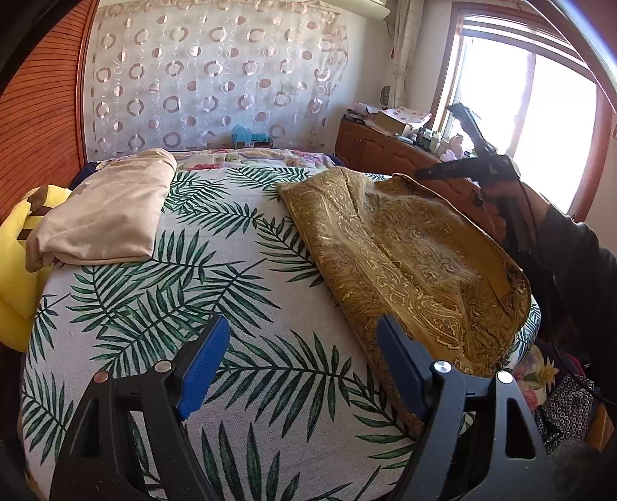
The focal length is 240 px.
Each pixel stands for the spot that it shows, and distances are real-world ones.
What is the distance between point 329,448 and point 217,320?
4.11 inches

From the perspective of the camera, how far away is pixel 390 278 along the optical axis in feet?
0.663

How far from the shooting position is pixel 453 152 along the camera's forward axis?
4.331ft

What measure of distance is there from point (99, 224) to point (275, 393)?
0.759ft

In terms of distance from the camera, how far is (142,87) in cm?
115.9

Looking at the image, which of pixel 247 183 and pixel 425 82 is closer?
pixel 247 183

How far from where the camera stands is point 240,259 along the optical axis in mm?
225

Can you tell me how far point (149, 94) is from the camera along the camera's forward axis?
1224 mm

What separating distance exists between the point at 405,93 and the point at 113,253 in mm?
2407

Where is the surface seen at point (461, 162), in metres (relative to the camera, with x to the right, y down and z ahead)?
(0.197, -0.121, 0.231)

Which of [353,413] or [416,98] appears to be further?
[416,98]

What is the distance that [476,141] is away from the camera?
0.210m

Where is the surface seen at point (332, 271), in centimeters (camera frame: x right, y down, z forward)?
(2.6, 1.0, 21.0)

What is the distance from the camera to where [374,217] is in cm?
29.5

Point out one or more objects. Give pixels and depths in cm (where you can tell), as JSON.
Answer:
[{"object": "gold cloth", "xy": [405, 251], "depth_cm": 24.7}, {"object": "yellow plush toy", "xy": [19, 270]}, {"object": "bed", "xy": [231, 385], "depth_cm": 13.4}, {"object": "folded beige garment", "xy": [108, 216], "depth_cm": 18.3}]

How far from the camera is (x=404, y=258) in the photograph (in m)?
0.235

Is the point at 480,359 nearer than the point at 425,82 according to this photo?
Yes

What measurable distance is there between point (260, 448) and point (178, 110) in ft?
6.869
